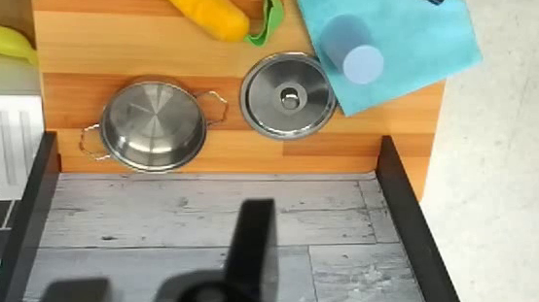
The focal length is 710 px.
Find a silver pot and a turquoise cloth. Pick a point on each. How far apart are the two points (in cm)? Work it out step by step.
Silver pot: pixel (154, 125), depth ≈ 70.0 cm
Turquoise cloth: pixel (424, 37), depth ≈ 65.2 cm
Gap in the image plane ≈ 27.2 cm
Depth gap = 70.0 - 65.2 = 4.8 cm
Straight-line distance = √(gap in the image plane² + depth gap²) = √(27.2² + 4.8²) = 27.6 cm
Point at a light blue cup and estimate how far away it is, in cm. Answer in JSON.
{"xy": [352, 48], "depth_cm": 61.5}
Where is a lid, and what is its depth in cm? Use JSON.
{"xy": [288, 96], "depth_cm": 70.8}
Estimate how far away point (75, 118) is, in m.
0.689
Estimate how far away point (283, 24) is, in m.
0.672
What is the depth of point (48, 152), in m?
0.678
